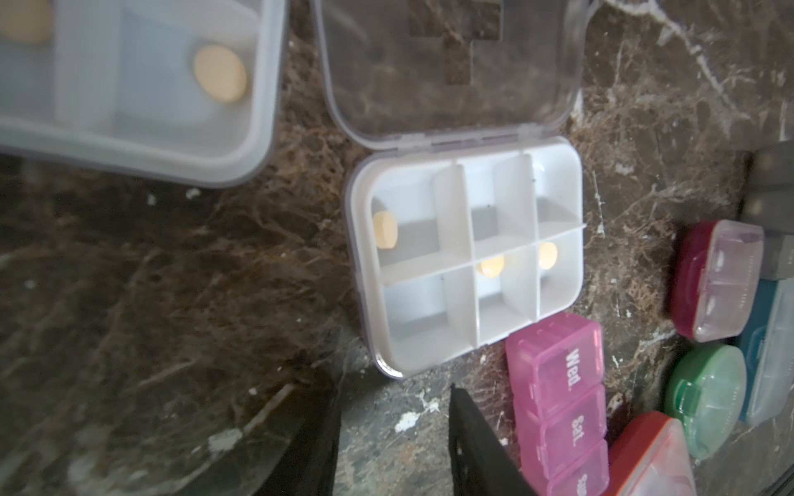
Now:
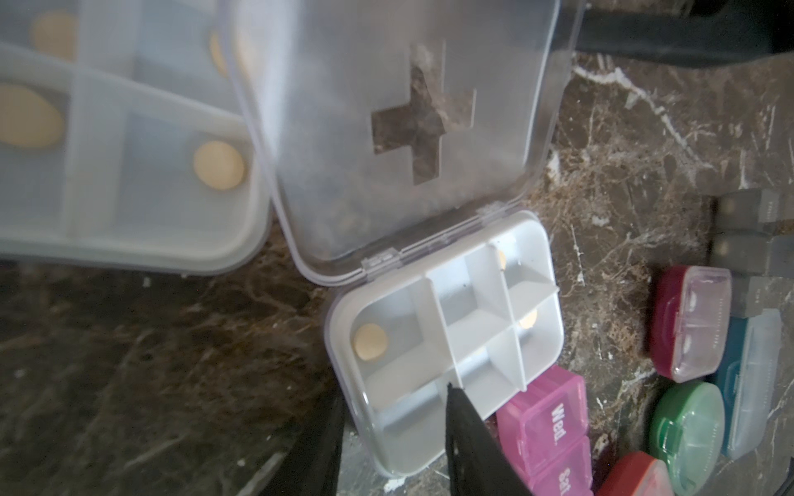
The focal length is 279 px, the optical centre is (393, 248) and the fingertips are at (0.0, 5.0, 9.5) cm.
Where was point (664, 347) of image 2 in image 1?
[686, 307]
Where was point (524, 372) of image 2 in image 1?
[540, 305]
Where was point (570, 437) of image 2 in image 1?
[584, 384]
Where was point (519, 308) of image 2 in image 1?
[543, 229]
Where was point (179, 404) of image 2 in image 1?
[189, 328]
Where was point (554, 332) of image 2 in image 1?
[571, 275]
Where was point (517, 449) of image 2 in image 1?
[529, 393]
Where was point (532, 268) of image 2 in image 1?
[559, 205]
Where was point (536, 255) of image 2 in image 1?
[565, 190]
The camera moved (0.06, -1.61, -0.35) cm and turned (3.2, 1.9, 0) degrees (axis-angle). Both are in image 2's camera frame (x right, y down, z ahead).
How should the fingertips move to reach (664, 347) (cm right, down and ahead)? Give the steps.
Same point in image 1: (686, 307)
Lens distortion: small, but non-square pixels can throw off triangulation
Depth by eye ≈ 17.4 cm
Right of the camera ≈ 17.0 cm
Down from the camera ≈ 5.8 cm
Offset = (right, down, depth) - fingertips = (17.0, 5.8, 17.4) - (0.0, 5.0, 9.5) = (17.0, 0.8, 7.9) cm
Would closing now pinch that exact spot? no
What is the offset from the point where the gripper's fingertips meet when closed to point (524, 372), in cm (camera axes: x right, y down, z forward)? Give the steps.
Same point in image 1: (540, 305)
Lens distortion: small, but non-square pixels can throw off triangulation
Depth by eye ≈ 10.3 cm
Right of the camera ≈ 4.9 cm
Down from the camera ≈ 4.3 cm
Offset = (right, down, depth) - fingertips = (4.9, 4.3, 10.3) - (0.0, 5.0, 9.5) = (4.9, -0.7, 0.8) cm
Would closing now pinch that exact spot? maybe
